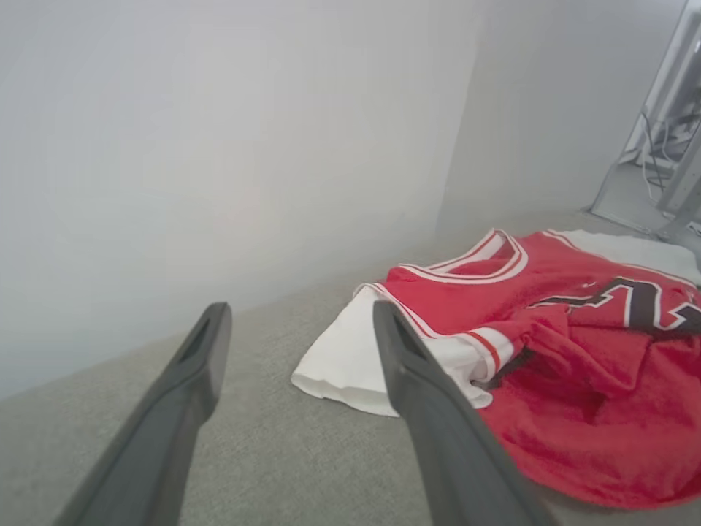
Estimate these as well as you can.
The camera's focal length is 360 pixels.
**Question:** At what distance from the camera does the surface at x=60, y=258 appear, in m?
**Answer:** roughly 0.333 m

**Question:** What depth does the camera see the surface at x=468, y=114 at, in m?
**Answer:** roughly 0.627 m

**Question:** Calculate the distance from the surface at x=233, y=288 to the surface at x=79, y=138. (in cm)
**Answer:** roughly 25.6 cm

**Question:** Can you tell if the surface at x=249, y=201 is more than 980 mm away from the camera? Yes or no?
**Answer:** no

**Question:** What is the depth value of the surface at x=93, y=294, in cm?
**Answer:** roughly 36.8 cm

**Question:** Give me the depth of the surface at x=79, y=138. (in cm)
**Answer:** roughly 30.0 cm

